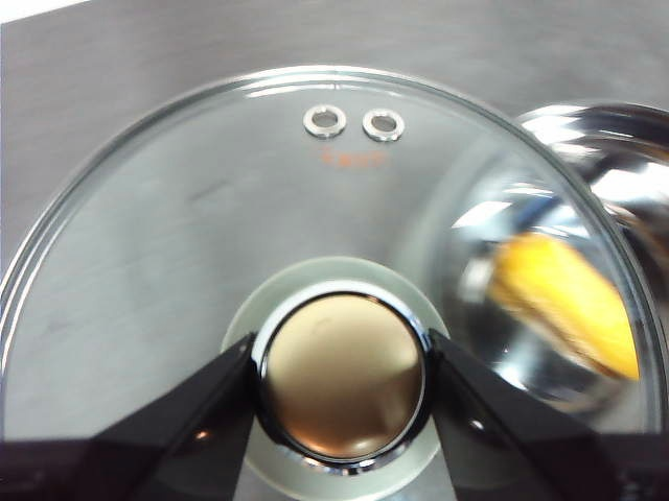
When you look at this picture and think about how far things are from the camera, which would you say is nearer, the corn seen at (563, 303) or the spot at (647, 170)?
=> The corn seen at (563, 303) is closest.
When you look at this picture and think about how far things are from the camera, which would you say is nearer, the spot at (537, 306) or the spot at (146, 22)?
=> The spot at (537, 306) is closest.
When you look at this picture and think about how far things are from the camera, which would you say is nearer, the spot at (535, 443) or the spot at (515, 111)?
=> The spot at (535, 443) is closest.
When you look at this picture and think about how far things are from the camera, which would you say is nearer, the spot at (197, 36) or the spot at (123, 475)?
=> The spot at (123, 475) is closest.
